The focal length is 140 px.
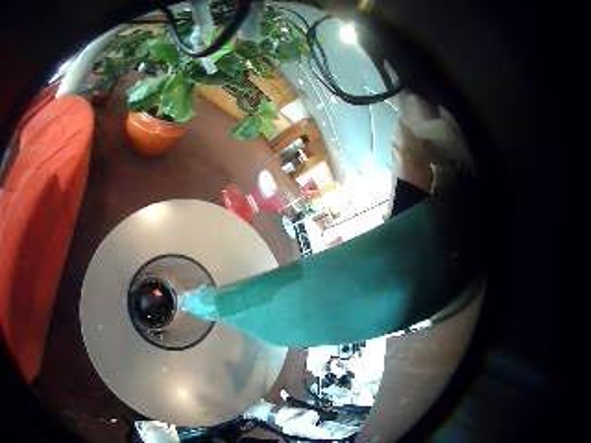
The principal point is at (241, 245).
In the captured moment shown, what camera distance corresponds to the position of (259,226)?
2360mm

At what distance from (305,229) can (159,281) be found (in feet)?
12.410

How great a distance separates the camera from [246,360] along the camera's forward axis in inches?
16.91

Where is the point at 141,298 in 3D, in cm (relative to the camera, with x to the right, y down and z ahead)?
(-19.9, 10.5, 22.8)

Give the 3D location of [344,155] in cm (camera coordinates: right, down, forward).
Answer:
(390.2, -339.8, 381.3)

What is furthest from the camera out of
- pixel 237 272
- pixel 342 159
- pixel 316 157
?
pixel 316 157

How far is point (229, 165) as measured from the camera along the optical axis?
2422mm

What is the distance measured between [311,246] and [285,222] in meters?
0.899

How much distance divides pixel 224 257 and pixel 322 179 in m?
6.009

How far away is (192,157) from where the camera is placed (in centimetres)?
174.2

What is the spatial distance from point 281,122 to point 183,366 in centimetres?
730.3

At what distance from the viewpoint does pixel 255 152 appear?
3.983m

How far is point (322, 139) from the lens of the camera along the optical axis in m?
4.358

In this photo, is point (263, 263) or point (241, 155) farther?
point (241, 155)

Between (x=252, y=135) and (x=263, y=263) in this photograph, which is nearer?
(x=263, y=263)

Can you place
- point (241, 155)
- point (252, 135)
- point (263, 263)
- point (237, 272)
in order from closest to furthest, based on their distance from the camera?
point (237, 272) < point (263, 263) < point (252, 135) < point (241, 155)

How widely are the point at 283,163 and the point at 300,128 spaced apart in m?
1.891

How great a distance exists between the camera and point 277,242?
265.3 centimetres

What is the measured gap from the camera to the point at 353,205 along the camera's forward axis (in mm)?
3714

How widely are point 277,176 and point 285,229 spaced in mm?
2571

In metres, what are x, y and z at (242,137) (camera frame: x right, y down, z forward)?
(0.023, -1.317, 1.408)

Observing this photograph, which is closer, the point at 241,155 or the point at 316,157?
the point at 241,155

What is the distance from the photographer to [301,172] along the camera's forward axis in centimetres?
528.9
